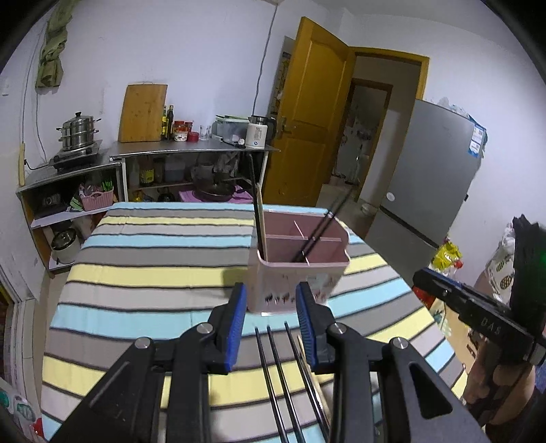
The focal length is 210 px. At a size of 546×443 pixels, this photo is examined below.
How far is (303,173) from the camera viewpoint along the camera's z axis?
198.2 centimetres

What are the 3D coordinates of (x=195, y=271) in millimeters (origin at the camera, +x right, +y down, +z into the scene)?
(-138, 69, 368)

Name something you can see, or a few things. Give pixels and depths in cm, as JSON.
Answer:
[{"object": "striped tabletop", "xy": [153, 273], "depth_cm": 33.6}]

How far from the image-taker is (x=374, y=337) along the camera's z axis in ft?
1.024

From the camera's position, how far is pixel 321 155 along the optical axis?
1.991m

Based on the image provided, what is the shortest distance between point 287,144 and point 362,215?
1.604 metres

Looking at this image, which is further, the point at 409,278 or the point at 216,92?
the point at 216,92

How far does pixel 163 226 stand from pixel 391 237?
4.128ft

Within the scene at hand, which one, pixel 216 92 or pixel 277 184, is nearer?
pixel 216 92

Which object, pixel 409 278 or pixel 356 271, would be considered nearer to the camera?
pixel 356 271

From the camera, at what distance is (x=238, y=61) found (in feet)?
4.191

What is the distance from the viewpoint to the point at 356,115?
3.223 meters

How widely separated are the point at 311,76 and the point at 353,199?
2149 millimetres

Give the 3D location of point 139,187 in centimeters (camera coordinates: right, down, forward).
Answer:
(-94.6, -33.6, 127.7)

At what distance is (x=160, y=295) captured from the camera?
0.301 m

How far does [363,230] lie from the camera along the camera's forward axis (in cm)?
228.4

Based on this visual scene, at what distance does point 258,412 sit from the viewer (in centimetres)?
18.8

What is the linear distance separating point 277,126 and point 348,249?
1.332m
